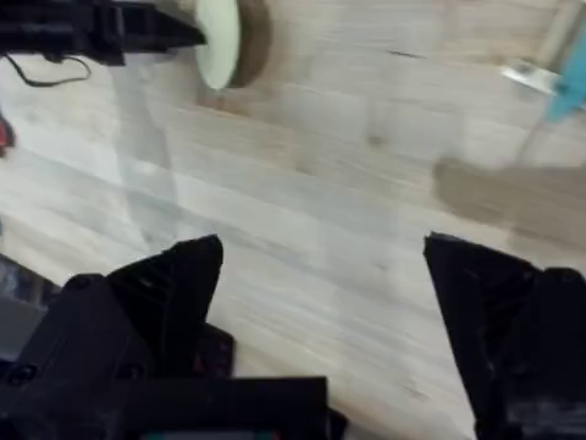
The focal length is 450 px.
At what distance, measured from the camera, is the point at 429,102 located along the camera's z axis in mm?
404

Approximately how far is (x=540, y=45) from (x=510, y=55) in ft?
0.074

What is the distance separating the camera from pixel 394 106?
0.422 metres

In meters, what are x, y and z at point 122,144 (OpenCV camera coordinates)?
(-0.237, -0.105, 0.639)

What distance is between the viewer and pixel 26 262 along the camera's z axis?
84.8 cm

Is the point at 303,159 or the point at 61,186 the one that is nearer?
the point at 303,159

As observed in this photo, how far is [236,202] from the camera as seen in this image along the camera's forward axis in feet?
1.810

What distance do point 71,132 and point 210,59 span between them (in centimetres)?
30.8

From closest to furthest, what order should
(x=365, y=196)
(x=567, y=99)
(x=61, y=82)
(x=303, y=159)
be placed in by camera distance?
1. (x=567, y=99)
2. (x=365, y=196)
3. (x=303, y=159)
4. (x=61, y=82)

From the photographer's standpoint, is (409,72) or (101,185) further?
(101,185)

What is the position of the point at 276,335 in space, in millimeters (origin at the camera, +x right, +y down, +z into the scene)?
(-20, 145, 564)

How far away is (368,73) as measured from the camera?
1.409 feet

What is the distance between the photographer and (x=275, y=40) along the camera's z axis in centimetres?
47.5

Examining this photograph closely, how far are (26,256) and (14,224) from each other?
0.201 feet

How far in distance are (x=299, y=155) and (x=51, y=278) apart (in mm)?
564

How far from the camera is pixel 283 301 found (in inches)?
21.47

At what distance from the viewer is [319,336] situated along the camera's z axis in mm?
528

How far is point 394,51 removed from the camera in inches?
16.19

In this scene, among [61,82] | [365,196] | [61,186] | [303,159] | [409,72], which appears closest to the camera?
[409,72]

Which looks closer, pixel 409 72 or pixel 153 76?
pixel 409 72

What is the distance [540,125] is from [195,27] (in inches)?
15.24

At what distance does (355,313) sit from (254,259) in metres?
0.143

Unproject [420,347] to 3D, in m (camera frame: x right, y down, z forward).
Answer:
(0.133, 0.134, 0.461)
